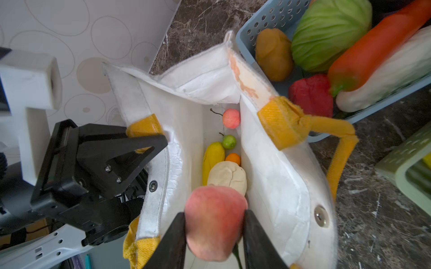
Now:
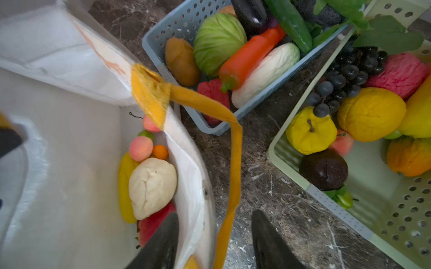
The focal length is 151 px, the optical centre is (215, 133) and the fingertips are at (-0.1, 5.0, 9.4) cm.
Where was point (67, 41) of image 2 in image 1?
[210, 67]
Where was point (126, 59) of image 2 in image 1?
[269, 90]
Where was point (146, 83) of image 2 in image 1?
[288, 117]
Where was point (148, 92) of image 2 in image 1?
[286, 125]
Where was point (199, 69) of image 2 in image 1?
[295, 63]
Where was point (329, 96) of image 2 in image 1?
out of view
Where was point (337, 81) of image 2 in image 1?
out of view
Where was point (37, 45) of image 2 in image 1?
[190, 74]
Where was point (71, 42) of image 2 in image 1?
[213, 67]
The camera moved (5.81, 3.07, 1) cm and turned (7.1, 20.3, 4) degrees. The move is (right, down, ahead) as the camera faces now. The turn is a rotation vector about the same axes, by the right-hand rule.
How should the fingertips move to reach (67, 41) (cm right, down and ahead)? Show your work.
Match in image 1: (210, 67)
Lens distortion: small
Corrected for the turn = (210, 67) rotated by (-7.1, -20.3, -4) degrees = (151, 86)
Disparity in x = 151 − 67 = 84 px
Pixels from centre = 151 − 215 = -64 px
Depth = (focal length × move right − pixels from centre × move ahead) ÷ disparity = (151 × 5.81 − (-64) × 1) ÷ 84 = (877.31 − (-64)) ÷ 84 = 941.31 ÷ 84 = 11.2 cm
Right of the camera ≈ -11.1 cm
Down from the camera ≈ -6.4 cm
From the fingertips = (right, down, depth) − fingertips = (-11.1, -6.4, 11.2) − (-0.1, 5.0, 9.4) = (-11.0, -11.4, 1.8) cm
Is that point where the fingertips would close? no
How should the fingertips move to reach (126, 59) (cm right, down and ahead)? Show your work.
Match in image 1: (269, 90)
Lens distortion: small
Corrected for the turn = (269, 90) rotated by (-7.1, -20.3, -4) degrees = (210, 110)
Disparity in x = 210 − 126 = 84 px
Pixels from centre = 210 − 215 = -5 px
Depth = (focal length × move right − pixels from centre × move ahead) ÷ disparity = (151 × 5.81 − (-5) × 1) ÷ 84 = (877.31 − (-5)) ÷ 84 = 882.31 ÷ 84 = 10.5 cm
Right of the camera ≈ -6.2 cm
Down from the camera ≈ -4.8 cm
From the fingertips = (right, down, depth) − fingertips = (-6.2, -4.8, 10.5) − (-0.1, 5.0, 9.4) = (-6.1, -9.8, 1.1) cm
Is that point where the fingertips would close? no
